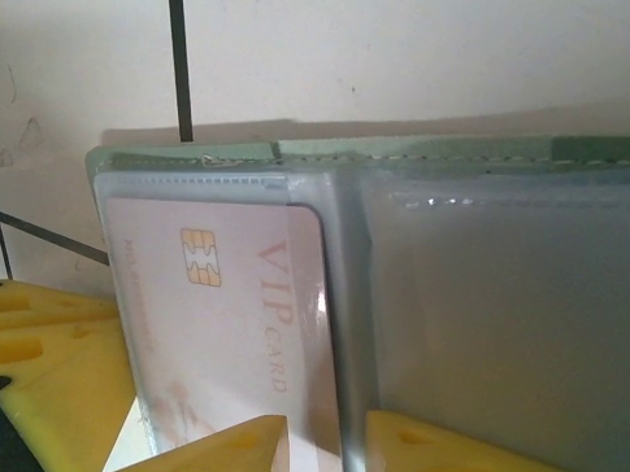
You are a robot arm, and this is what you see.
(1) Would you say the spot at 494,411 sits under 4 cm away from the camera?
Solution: No
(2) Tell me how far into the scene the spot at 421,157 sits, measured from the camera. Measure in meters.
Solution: 0.076 m
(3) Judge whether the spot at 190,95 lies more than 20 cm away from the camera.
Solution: No
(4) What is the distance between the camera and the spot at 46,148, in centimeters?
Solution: 13.9 cm
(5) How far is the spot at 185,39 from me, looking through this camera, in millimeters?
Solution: 98 mm
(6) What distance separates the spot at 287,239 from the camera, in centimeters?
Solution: 8.5 cm
